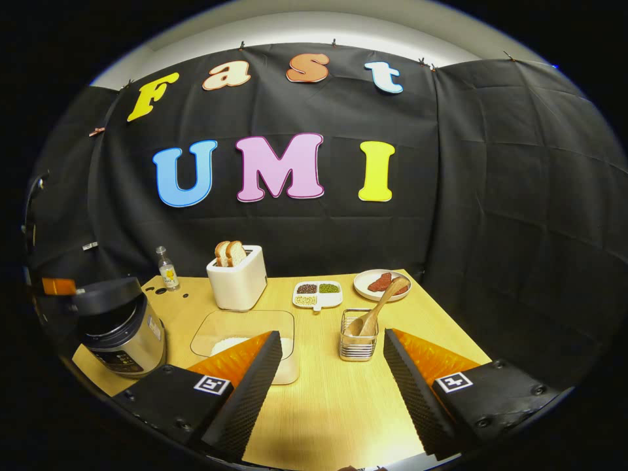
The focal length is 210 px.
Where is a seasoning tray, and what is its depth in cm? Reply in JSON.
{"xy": [328, 299], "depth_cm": 62.2}
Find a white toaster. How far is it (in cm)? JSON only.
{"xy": [239, 282], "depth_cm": 53.2}
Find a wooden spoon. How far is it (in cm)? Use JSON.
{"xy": [364, 326], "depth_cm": 37.8}
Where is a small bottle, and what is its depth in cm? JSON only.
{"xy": [165, 265], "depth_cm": 59.9}
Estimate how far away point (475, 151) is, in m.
0.798
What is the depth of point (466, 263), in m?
0.892
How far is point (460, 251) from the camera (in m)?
0.927
